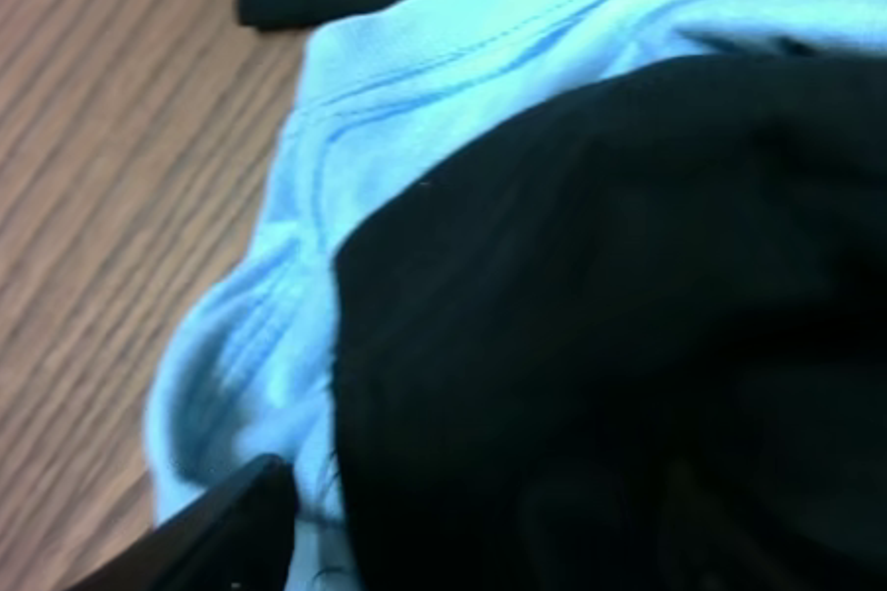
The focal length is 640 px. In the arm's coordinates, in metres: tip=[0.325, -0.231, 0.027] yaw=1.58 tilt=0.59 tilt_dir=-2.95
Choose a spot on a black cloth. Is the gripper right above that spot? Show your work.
Black cloth: pixel (742, 279)
Going straight down, the gripper lands at: (484, 475)
Error right in the image ≈ 0.044 m
Error up in the image ≈ 0.034 m
Image right, in the arm's axes = (cos(yaw), sin(yaw)) = (cos(1.58), sin(1.58)) = (-0.009, 1.000)
Image up, in the arm's axes = (-sin(yaw), cos(yaw)) = (-1.000, -0.009)
Move = error right * image right + error up * image up = 0.044 * (-0.009, 1.000) + 0.034 * (-1.000, -0.009) = (-0.034, 0.044) m
New position = tip + move = (0.325, -0.231) + (-0.034, 0.044) = (0.291, -0.187) m
Length of the move = sqrt((-0.034)^2 + 0.044^2) = 0.056 m
Lined up (within 0.02 m)? 0.056 >= 0.02, so no
